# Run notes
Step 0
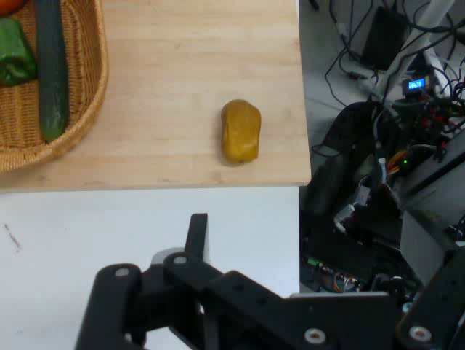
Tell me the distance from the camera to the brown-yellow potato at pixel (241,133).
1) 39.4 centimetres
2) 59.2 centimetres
2) 59.2 centimetres
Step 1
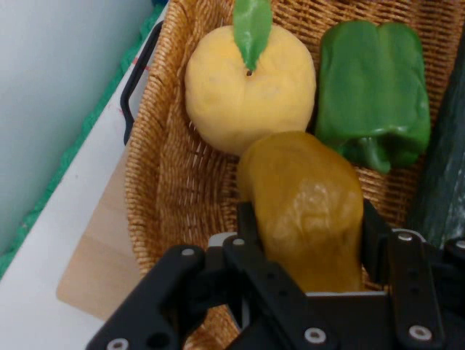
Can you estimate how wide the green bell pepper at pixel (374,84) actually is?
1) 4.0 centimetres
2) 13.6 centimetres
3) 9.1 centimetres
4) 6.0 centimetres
4) 6.0 centimetres
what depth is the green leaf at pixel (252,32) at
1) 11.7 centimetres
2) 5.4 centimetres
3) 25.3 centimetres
3) 25.3 centimetres
